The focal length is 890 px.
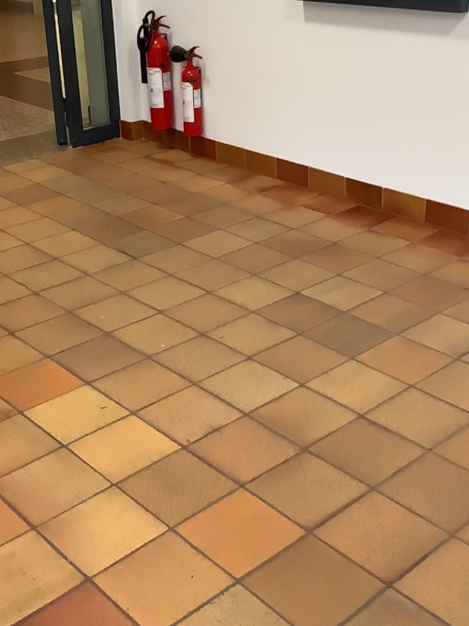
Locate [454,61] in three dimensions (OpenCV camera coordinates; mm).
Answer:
(962, -1098, 3820)

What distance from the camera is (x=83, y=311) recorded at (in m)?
3.40

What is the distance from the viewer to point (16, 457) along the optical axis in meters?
2.57

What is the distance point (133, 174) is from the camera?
4913 mm

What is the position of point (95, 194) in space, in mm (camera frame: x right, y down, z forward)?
(-729, -619, 4613)

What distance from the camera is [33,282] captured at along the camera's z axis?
3644 millimetres

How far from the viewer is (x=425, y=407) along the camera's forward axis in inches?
110

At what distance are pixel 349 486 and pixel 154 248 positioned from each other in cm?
183

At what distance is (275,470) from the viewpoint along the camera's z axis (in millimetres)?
2513

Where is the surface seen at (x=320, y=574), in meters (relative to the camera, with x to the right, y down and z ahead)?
(0.20, 0.61, 2.14)

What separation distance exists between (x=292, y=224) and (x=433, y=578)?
92.3 inches

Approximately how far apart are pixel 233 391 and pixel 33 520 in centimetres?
81

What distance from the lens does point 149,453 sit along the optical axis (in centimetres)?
259

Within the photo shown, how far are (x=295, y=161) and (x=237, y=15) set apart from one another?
851mm

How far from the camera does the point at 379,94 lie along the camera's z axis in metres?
4.19

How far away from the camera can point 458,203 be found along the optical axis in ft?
13.5

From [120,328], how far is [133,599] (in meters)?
1.35
